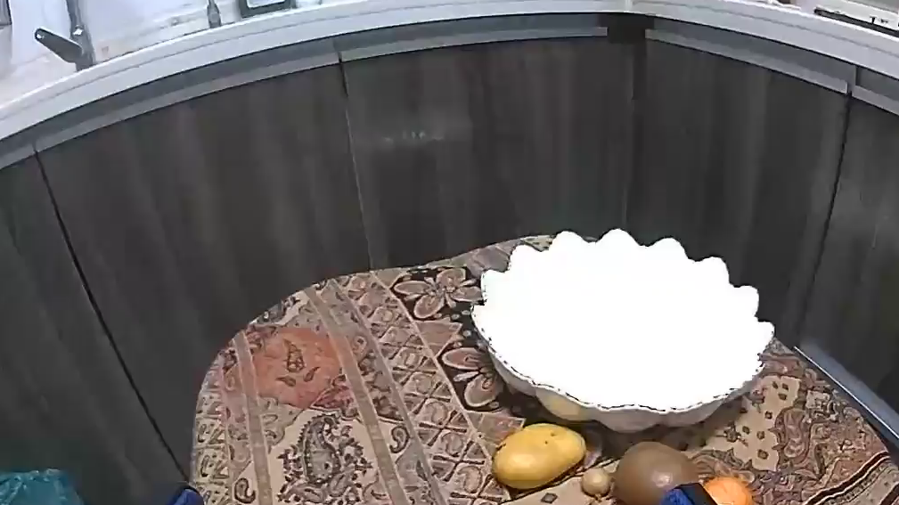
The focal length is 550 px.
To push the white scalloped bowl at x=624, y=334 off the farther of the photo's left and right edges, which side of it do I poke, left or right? Right.
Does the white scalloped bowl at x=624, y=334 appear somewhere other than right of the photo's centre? No.
